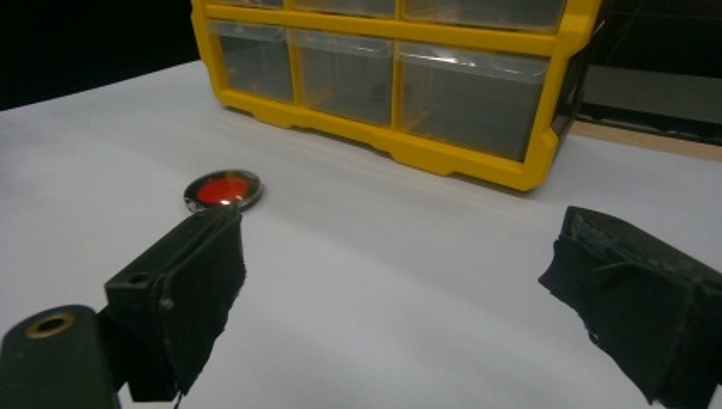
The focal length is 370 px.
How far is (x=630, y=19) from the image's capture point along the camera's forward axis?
94.7 cm

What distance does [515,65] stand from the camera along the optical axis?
0.833 ft

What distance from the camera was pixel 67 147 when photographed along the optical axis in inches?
15.39

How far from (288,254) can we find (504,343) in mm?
141

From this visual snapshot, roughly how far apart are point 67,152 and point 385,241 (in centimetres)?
35.3

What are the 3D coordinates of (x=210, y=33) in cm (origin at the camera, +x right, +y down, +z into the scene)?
(-16.9, -19.2, 41.4)

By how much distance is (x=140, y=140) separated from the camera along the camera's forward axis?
40.3 cm

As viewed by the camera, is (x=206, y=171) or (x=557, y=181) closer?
(x=557, y=181)

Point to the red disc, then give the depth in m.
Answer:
[223,190], 0.301 m

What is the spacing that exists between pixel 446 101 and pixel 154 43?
0.636 m

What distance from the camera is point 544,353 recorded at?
185mm

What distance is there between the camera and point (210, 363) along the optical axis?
0.183 m

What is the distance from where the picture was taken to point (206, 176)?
31.9 centimetres

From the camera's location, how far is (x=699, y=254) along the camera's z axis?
0.239 meters

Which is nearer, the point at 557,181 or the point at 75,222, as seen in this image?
the point at 75,222

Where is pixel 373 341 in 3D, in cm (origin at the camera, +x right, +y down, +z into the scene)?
(0.7, 7.2, 19.3)

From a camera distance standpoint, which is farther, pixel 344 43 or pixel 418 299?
pixel 344 43

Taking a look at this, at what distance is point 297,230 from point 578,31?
0.221 metres
